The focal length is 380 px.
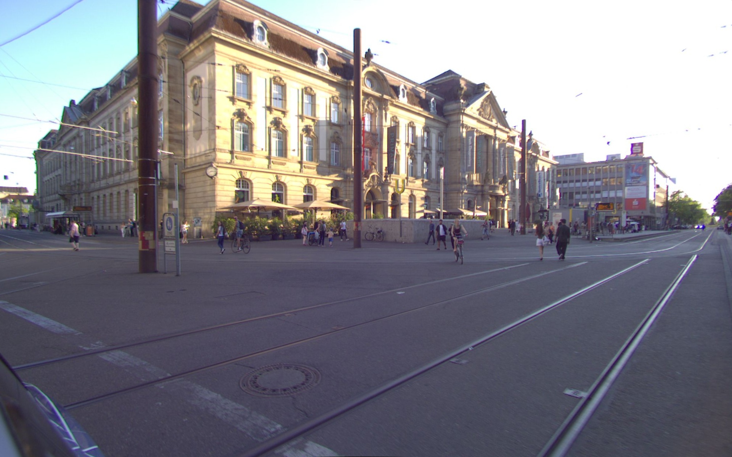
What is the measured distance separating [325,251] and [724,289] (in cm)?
1623

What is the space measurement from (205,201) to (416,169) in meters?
30.4

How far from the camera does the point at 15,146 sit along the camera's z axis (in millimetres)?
22064

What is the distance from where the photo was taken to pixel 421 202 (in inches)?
2157

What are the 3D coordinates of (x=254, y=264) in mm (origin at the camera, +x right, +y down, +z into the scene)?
(-4042, 1395, 14564)

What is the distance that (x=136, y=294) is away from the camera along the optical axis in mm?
8131

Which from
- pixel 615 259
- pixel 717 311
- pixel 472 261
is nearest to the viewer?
pixel 717 311

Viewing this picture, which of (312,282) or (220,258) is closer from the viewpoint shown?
(312,282)

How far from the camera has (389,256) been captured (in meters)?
18.2

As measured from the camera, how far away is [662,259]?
683 inches

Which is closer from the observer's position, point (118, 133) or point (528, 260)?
point (528, 260)

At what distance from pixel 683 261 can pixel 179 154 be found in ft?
124

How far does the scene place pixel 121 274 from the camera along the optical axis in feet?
37.5

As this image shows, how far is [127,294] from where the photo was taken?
26.3ft

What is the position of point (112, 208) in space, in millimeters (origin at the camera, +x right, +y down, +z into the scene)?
(-33587, -2435, 51548)

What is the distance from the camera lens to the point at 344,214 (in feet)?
140

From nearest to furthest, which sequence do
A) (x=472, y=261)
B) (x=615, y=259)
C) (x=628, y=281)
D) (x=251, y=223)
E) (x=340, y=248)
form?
(x=628, y=281), (x=472, y=261), (x=615, y=259), (x=340, y=248), (x=251, y=223)

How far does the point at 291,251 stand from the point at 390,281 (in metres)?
12.2

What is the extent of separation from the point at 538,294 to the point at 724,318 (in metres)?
2.98

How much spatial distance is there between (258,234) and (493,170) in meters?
47.4

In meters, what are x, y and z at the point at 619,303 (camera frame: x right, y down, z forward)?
(5.07, 1.45, 7.45)

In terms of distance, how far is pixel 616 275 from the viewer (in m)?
11.8
